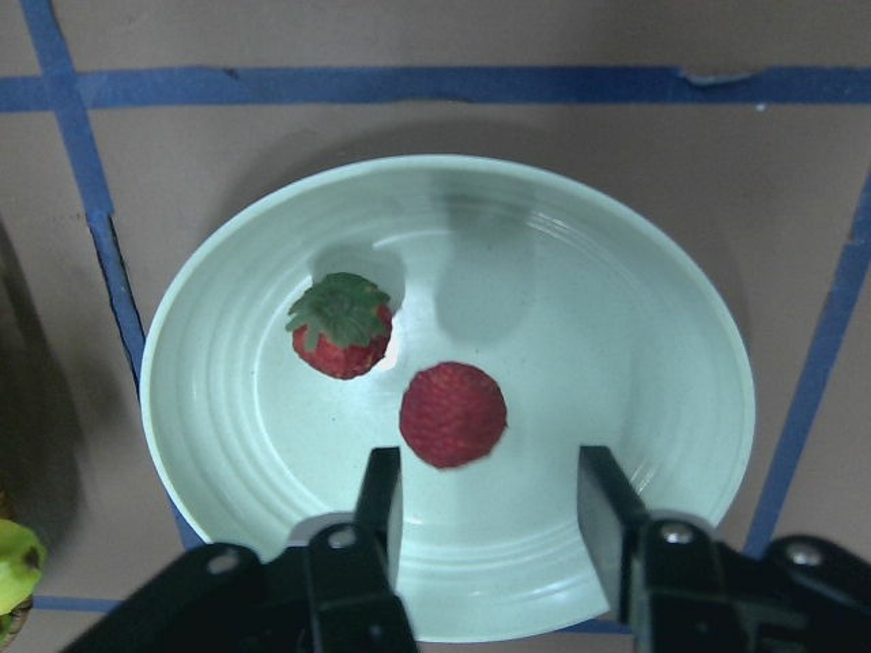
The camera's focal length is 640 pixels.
Side offset from my fingertips to the plate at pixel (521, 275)? Measure in cm. Roughly is fine.
right by 1 centimeter
Side offset from my fingertips to the strawberry at pixel (452, 414)? Measure in cm. Roughly is fine.
left by 1 centimeter
Quick check: fingertips to the strawberry at pixel (452, 414), along the approach axis, how far? Measure in cm. Roughly is fine.
3 centimeters
How far should I advance the hand so its fingertips are level with the plate? Measure in cm. Roughly is fine.
5 centimeters
How far above or below the gripper's pointing line does the plate sit in the in-hand camera? Measure in cm. Roughly is fine.
up by 4 centimeters
